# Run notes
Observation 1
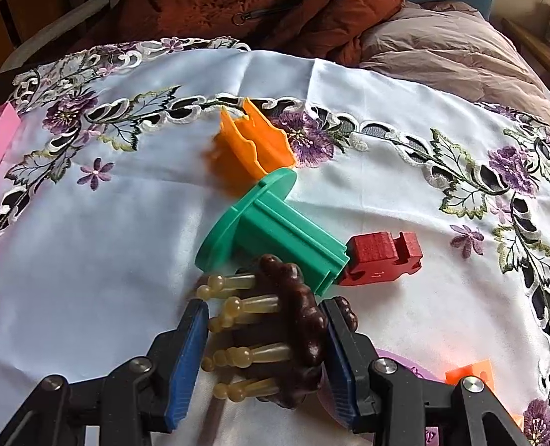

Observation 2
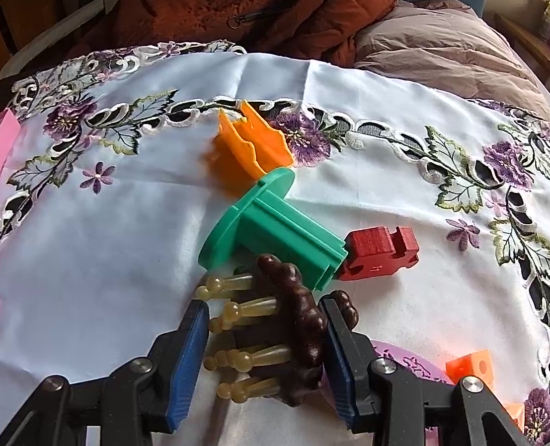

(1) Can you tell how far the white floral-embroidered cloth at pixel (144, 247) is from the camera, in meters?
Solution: ~0.172m.
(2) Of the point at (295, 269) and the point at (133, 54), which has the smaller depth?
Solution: The point at (295, 269).
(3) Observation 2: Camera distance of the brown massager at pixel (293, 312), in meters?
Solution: ~0.098m.
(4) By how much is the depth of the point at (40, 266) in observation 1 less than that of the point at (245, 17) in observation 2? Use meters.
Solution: 0.303m.
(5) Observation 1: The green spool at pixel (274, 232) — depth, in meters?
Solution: ~0.141m.
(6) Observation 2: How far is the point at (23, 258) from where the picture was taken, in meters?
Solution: ~0.158m.
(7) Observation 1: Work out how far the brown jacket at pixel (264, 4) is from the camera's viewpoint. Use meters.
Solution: ~0.449m.
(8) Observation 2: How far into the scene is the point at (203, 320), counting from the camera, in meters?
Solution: ~0.104m.
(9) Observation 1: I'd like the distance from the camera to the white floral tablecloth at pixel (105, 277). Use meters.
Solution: ~0.154m.
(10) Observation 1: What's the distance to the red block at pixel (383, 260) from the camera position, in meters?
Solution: ~0.142m.
